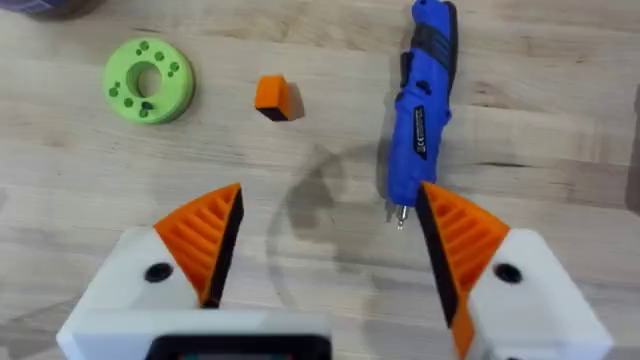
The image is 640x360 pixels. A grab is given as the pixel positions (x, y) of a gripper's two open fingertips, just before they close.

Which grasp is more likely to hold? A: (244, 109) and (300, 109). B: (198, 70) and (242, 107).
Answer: A

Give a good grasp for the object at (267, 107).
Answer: [[249, 96], [294, 95]]

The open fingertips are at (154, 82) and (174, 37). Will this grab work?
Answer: Yes

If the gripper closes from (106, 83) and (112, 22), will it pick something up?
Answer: No

